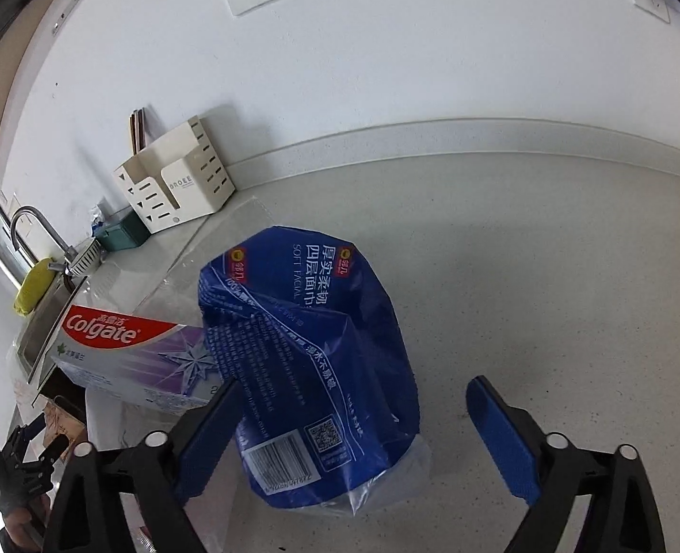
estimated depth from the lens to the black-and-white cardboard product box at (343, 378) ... No black-and-white cardboard product box in view.
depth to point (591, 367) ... 13.4 cm.
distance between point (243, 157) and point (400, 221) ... 32.8 cm.
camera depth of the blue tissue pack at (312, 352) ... 11.6 cm.
